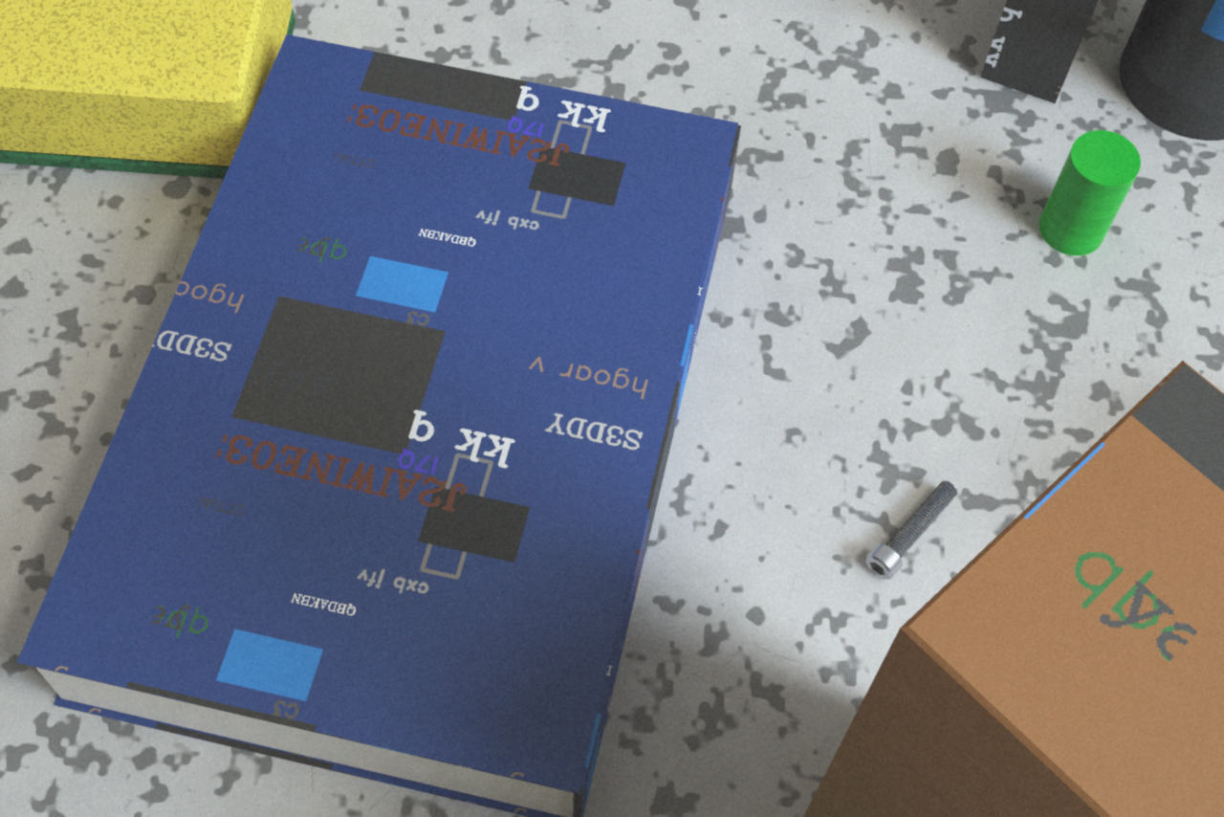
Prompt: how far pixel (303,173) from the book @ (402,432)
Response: 9.2 cm

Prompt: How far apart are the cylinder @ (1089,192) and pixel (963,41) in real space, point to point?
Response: 9.4 cm

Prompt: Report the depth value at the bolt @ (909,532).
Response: 44.7 cm

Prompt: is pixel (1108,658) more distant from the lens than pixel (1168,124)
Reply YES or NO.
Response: NO

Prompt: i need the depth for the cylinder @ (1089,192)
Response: 47.6 cm

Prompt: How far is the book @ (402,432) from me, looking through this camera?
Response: 42.8 cm

